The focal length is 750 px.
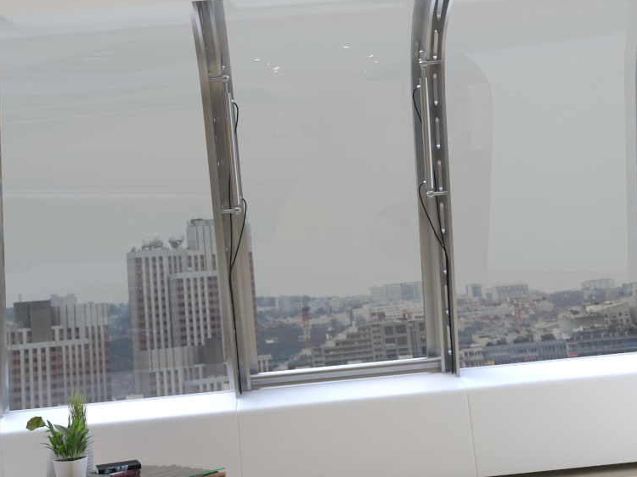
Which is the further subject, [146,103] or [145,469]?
[146,103]

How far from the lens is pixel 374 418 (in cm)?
502

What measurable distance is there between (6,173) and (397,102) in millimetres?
2763

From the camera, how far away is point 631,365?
5.27m

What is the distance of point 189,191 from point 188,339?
3.53ft

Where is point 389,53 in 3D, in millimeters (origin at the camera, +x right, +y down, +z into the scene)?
(487, -1270, 5164)

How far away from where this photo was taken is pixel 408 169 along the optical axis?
5.36 metres

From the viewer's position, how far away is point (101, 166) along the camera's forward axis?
5211mm

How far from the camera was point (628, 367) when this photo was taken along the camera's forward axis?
17.2 feet

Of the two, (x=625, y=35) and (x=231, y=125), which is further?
(x=625, y=35)

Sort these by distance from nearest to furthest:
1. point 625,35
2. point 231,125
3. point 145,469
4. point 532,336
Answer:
point 145,469
point 231,125
point 625,35
point 532,336

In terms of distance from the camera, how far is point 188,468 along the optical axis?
4.10m

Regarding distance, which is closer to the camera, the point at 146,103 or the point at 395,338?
the point at 146,103

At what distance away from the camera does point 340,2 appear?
485cm

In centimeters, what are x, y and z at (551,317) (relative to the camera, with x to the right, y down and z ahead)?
(172, 58, 560)

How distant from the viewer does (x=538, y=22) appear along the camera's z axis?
5.13 meters

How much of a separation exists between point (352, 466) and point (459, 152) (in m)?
2.29

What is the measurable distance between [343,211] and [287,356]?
3.73 ft

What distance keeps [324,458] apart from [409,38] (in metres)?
2.87

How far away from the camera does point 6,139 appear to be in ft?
16.9

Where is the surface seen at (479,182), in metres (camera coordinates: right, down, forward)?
(1.15, -0.40, 5.41)

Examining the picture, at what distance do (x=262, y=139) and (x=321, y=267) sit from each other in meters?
1.01

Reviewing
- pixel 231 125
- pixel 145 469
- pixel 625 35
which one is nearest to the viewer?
pixel 145 469
